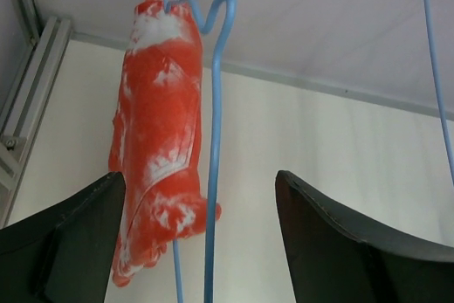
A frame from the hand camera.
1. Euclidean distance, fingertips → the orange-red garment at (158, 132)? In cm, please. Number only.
12.3
